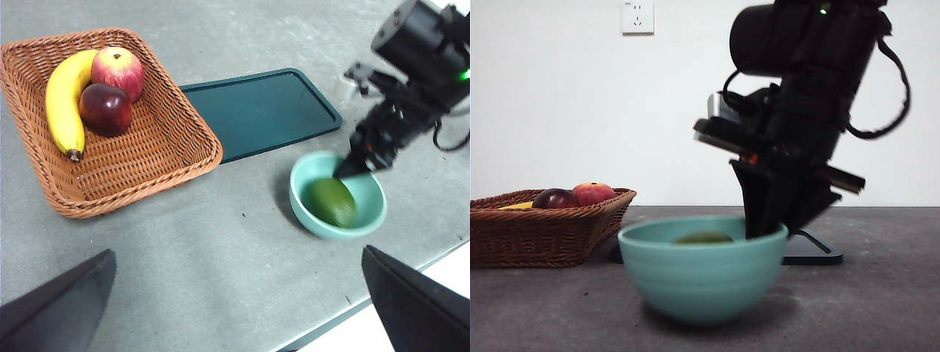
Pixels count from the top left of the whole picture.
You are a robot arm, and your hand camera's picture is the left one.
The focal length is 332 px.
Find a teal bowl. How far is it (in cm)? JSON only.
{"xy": [371, 214], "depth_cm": 43.4}
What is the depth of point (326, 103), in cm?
59.4
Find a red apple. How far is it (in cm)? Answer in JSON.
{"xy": [118, 67], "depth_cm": 43.1}
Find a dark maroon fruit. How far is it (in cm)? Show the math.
Location: (104, 105)
Endpoints: (96, 132), (114, 87)
Size in the image = sqrt((114 - 96)^2 + (132 - 87)^2) = 48 px
True size ≈ 6.4 cm
Depth = focal length * true size / size in the image = 332 * 6.4 / 48 = 44.3 cm
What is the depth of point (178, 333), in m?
0.332
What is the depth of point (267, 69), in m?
0.627
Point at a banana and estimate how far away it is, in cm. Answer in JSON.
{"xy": [63, 98], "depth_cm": 41.2}
